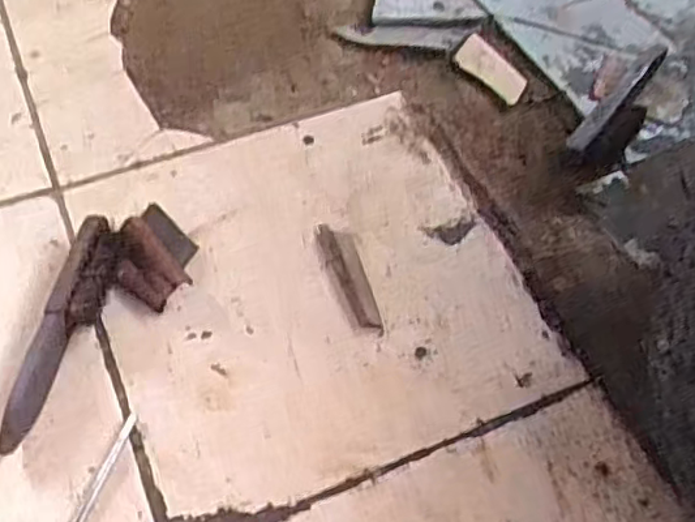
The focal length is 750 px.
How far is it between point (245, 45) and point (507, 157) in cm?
34.1

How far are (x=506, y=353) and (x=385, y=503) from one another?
0.596 ft

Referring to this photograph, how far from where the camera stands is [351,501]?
620 mm

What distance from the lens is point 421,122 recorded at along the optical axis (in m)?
0.849

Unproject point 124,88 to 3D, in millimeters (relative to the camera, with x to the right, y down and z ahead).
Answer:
(-256, -198, 857)

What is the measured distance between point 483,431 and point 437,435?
0.135 feet

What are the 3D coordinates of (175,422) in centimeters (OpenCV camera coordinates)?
(-14.9, 14.0, 64.9)

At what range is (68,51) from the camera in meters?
0.887

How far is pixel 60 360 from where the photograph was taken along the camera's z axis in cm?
66.2

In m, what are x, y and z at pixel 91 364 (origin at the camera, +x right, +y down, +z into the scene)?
(-0.229, 0.093, 0.670)

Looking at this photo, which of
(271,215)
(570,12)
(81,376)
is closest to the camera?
(81,376)

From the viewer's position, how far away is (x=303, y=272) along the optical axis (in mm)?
735

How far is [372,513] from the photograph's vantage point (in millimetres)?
616

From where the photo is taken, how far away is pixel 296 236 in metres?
0.761

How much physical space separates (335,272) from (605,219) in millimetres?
281

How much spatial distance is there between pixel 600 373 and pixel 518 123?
1.045ft

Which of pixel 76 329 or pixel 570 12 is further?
pixel 570 12

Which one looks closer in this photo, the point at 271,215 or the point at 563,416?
the point at 563,416

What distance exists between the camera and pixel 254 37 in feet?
2.998

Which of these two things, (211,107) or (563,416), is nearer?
(563,416)

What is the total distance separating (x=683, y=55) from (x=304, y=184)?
20.10 inches

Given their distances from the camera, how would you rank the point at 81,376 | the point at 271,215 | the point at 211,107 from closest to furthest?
the point at 81,376 < the point at 271,215 < the point at 211,107

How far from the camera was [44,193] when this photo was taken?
77.4 centimetres
